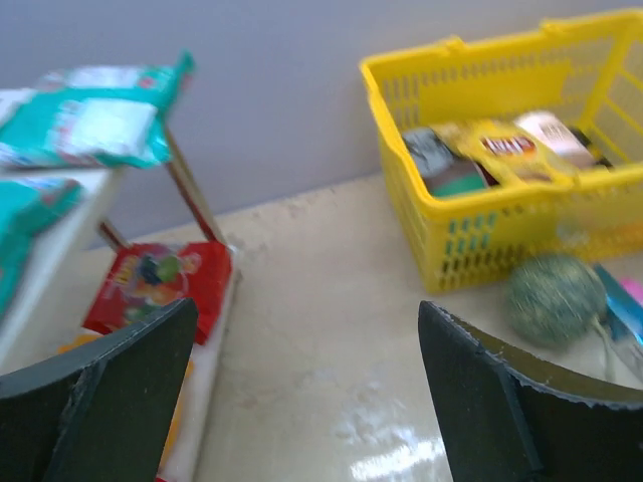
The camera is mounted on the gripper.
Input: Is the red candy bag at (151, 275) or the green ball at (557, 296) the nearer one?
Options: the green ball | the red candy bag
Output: the green ball
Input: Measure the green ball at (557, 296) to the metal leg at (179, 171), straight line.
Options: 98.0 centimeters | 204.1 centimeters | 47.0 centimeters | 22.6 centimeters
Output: 47.0 centimeters
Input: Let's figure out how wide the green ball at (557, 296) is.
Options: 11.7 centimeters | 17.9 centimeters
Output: 11.7 centimeters
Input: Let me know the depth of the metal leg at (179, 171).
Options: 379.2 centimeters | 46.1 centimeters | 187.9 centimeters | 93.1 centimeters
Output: 46.1 centimeters
